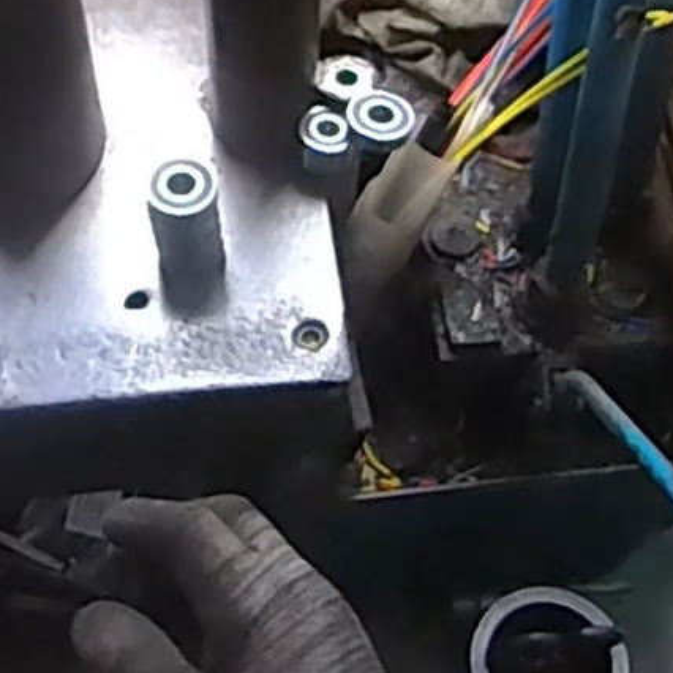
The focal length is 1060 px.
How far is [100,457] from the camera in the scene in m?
0.870

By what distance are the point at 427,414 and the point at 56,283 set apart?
0.295 meters

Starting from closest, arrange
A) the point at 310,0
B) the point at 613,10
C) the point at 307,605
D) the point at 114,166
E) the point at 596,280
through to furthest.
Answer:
1. the point at 307,605
2. the point at 613,10
3. the point at 310,0
4. the point at 114,166
5. the point at 596,280

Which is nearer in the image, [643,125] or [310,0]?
[310,0]

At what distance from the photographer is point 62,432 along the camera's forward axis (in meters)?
0.871

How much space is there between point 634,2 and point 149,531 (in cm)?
35.4

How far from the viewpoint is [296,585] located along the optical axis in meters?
0.364

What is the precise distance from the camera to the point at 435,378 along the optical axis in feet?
2.593

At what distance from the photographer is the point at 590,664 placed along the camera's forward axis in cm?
81.0

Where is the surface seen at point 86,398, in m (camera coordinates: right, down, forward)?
(-0.141, 0.035, 0.591)

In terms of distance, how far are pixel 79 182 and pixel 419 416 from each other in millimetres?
293

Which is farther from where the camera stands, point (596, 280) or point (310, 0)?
point (596, 280)

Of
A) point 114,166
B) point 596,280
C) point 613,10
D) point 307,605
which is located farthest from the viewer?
point 596,280

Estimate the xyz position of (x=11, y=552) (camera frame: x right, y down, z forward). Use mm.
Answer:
(-279, 184, 886)

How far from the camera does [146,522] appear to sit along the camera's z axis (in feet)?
1.230

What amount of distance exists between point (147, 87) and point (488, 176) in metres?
0.258

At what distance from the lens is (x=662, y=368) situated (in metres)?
0.806

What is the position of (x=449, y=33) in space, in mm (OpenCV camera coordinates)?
(81, -217, 815)

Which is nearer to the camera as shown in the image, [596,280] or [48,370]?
[48,370]

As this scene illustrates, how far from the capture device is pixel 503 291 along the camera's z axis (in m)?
0.742

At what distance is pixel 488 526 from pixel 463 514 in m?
0.026

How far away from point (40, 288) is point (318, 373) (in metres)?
0.173

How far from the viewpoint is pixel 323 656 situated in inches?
13.68
